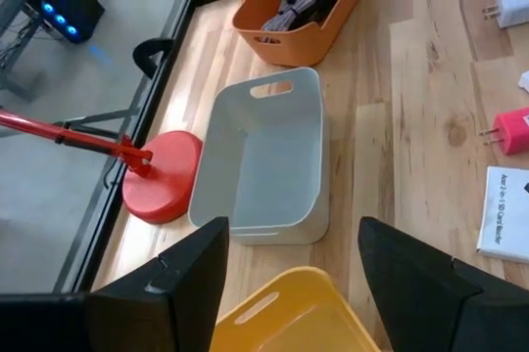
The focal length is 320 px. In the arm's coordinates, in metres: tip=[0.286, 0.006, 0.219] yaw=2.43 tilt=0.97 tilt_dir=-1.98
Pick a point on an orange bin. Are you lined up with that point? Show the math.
Orange bin: pixel (299, 48)
Spot straight below the gripper: (383, 321)
Error right in the image ≈ -0.045 m
Error up in the image ≈ 0.351 m
Image right, in the arm's axes = (cos(yaw), sin(yaw)) = (cos(2.43), sin(2.43)) = (-0.757, 0.653)
Image up, in the arm's axes = (-sin(yaw), cos(yaw)) = (-0.653, -0.757)
Move = error right × image right + error up × image up = -0.045 × (-0.757, 0.653) + 0.351 × (-0.653, -0.757) = (-0.195, -0.295) m
New position = tip + move = (0.286, 0.006) + (-0.195, -0.295) = (0.091, -0.289) m
Distance to move = √((-0.195)² + (-0.295)²) = 0.354 m
Lined up (within 0.02 m)? 0.354 ≥ 0.02, so no
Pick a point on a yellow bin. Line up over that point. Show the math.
Yellow bin: pixel (296, 318)
Spot straight below the gripper: (383, 321)
Error right in the image ≈ -0.082 m
Error up in the image ≈ 0.006 m
Image right, in the arm's axes = (cos(yaw), sin(yaw)) = (cos(2.43), sin(2.43)) = (-0.757, 0.653)
Image up, in the arm's axes = (-sin(yaw), cos(yaw)) = (-0.653, -0.757)
Move = error right × image right + error up × image up = -0.082 × (-0.757, 0.653) + 0.006 × (-0.653, -0.757) = (0.058, -0.058) m
New position = tip + move = (0.286, 0.006) + (0.058, -0.058) = (0.344, -0.052) m
Distance to move = √(0.058² + (-0.058)²) = 0.082 m
Lined up before moving (within 0.02 m)? 0.082 ≥ 0.02, so no
